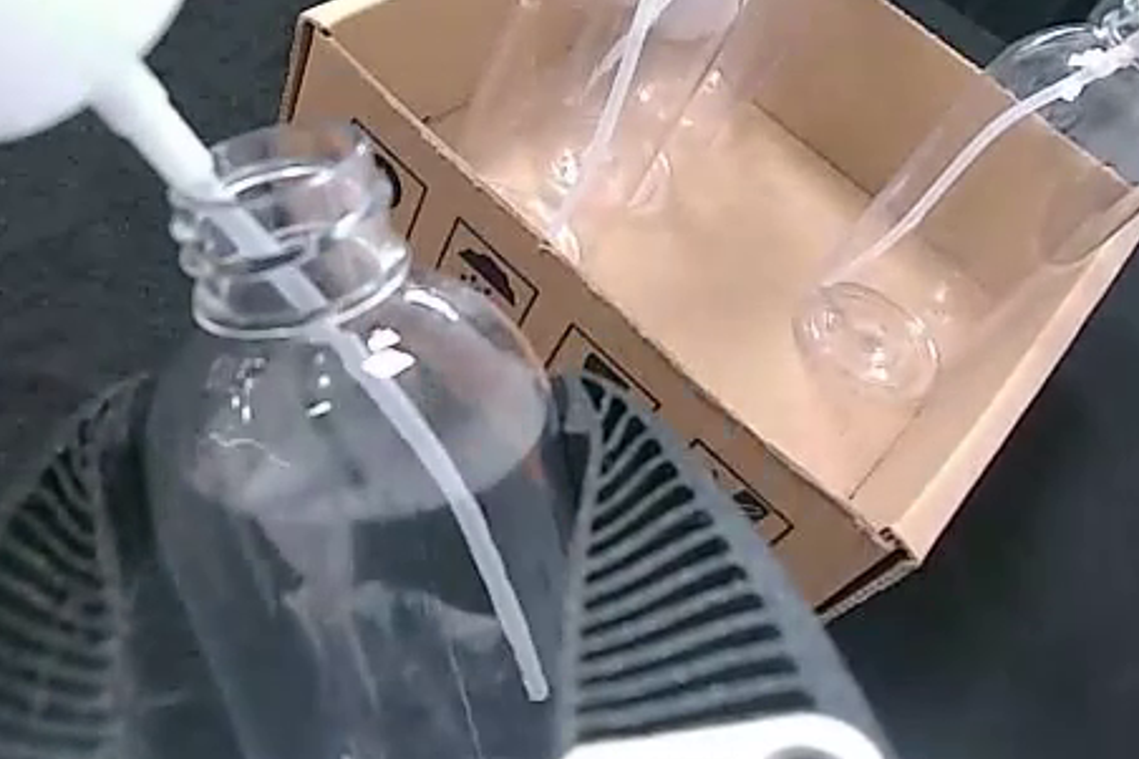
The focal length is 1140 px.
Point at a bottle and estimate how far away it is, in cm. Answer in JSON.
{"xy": [1077, 132], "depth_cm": 22.8}
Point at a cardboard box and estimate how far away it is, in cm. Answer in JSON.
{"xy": [784, 152], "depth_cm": 33.0}
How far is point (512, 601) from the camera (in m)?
0.116
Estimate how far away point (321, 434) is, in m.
0.112
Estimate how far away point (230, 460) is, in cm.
11.3
